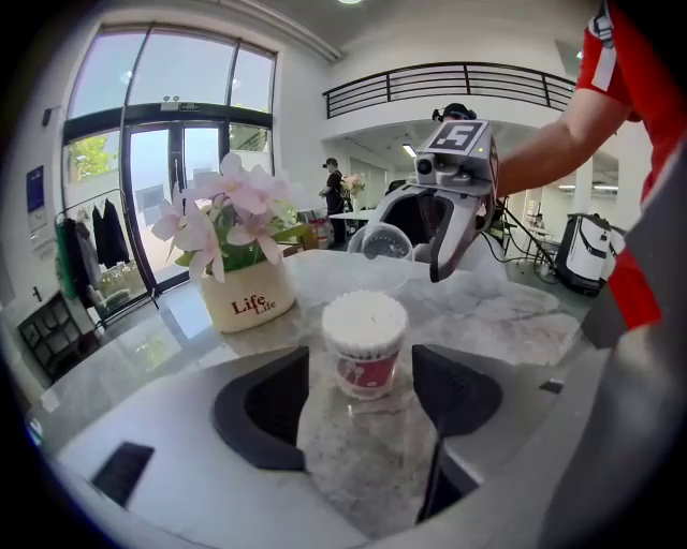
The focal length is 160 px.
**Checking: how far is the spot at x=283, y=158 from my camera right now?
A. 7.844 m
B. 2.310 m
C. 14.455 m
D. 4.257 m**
B

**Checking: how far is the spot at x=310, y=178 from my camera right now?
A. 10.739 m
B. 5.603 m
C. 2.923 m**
C

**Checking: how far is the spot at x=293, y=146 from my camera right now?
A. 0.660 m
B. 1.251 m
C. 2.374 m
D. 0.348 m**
C

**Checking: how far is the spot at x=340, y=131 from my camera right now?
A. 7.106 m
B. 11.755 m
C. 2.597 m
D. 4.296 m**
C

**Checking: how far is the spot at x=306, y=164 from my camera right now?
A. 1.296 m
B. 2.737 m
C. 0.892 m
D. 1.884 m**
B

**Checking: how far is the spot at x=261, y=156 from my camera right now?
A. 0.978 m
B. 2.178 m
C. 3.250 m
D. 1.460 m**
B

